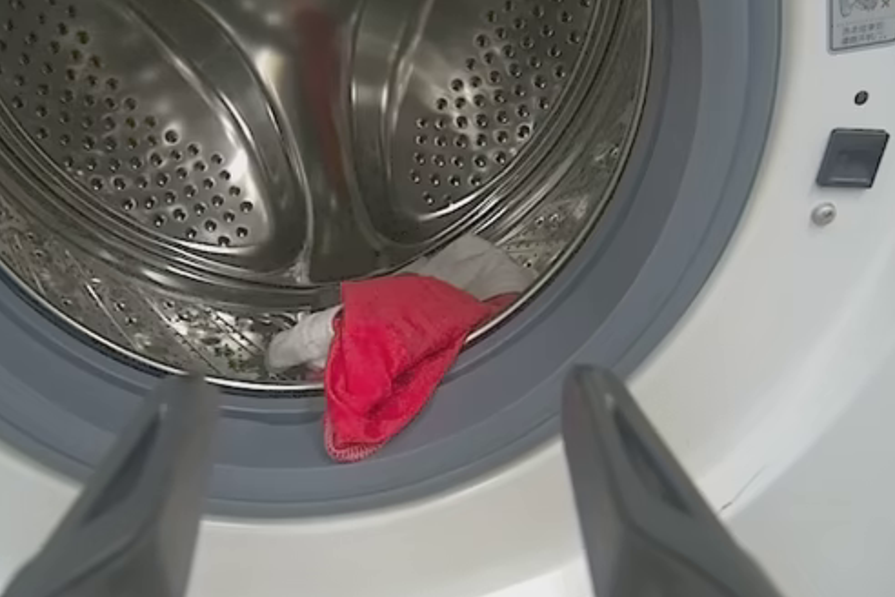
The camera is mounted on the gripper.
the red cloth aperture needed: 5cm
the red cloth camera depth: 42cm
